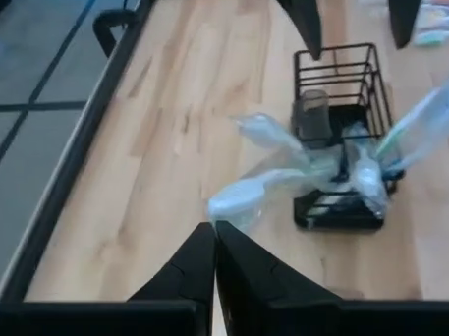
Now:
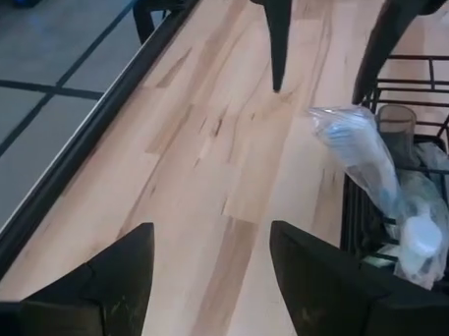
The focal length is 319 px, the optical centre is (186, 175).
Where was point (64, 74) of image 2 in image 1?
[34, 89]
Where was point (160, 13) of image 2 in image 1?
[119, 27]
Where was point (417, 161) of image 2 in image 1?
[328, 130]
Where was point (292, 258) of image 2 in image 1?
on the gripper
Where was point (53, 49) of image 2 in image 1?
[18, 67]
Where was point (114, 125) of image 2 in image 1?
[98, 137]
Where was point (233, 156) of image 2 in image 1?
[202, 147]
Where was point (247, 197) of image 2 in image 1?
[218, 179]
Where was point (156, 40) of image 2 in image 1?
[120, 53]
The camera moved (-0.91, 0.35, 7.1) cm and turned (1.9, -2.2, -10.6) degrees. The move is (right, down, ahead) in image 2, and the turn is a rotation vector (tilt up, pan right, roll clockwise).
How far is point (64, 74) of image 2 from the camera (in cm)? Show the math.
Same point in image 1: (34, 89)
Lens distortion: small
Without the rotation = (34, 89) rotated by (-1.9, 2.2, 10.6) degrees = (67, 77)
Disparity in x = 67 − 64 = 3 px, too small to triangulate
Estimated depth ≈ 224.4 cm
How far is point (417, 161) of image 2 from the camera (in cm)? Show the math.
Same point in image 1: (328, 130)
Lens distortion: small
Without the rotation = (328, 130) rotated by (-1.9, 2.2, 10.6) degrees = (347, 168)
Disparity in x = 347 − 417 = -70 px
Pixels from centre = 347 − 186 = 161 px
Depth = (focal length × move right − pixels from centre × move ahead) ÷ disparity = (319 × (-0.91) − 161 × 7.1) ÷ (-70) = (-290.29 − 1143.1) ÷ (-70) = -1433.39 ÷ (-70) = 20.5 cm
